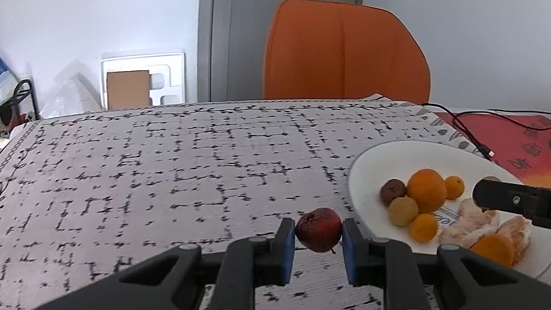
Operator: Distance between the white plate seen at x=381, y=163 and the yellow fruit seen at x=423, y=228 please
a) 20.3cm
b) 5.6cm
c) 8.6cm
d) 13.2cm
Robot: c) 8.6cm
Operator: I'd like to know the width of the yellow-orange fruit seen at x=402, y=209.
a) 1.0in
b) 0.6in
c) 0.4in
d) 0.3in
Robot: a) 1.0in
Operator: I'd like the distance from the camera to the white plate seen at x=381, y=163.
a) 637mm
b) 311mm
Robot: b) 311mm
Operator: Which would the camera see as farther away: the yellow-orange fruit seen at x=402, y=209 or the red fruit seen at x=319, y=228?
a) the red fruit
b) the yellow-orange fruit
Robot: b) the yellow-orange fruit
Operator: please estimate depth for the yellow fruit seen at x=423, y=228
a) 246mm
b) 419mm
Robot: a) 246mm
